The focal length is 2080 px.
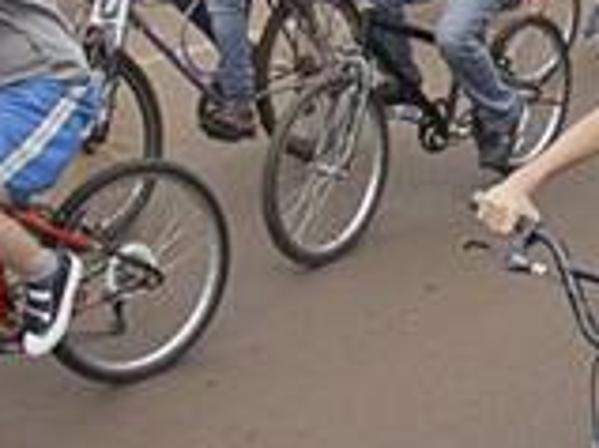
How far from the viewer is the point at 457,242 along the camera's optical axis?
26.6 ft

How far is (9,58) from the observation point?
612 cm

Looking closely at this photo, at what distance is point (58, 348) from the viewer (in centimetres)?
642

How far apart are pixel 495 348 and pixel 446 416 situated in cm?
66

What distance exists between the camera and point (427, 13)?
42.1ft

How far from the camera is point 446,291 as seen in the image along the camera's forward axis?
294 inches

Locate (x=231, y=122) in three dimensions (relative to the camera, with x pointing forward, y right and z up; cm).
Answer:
(844, -27, 41)

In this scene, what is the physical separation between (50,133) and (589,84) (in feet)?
18.2

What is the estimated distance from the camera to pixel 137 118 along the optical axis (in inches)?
347

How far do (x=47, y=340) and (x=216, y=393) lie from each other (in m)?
0.61

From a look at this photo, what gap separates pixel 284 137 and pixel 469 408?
159 cm

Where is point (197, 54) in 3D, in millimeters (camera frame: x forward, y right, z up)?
(8826, -429, 719)

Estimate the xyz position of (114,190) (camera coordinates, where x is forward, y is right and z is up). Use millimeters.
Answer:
(6413, -563, 105)

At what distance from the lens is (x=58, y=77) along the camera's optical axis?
6152 mm

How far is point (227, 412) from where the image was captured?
6.33 metres

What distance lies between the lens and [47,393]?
655 cm

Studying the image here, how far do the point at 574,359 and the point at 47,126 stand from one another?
1.90 m

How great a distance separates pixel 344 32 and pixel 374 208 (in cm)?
79
